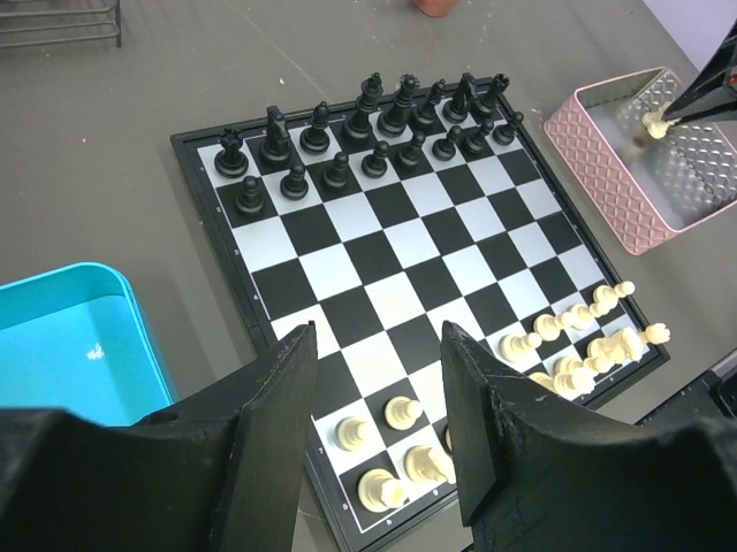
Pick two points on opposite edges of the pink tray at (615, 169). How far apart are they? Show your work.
True span ≈ 19.0 cm
Opposite edges: (600, 82), (697, 224)
Span in pixels = √((697 - 600)² + (224 - 82)²) = 172 px
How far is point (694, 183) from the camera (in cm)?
51.8
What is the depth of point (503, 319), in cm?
35.0
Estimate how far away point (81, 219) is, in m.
0.31
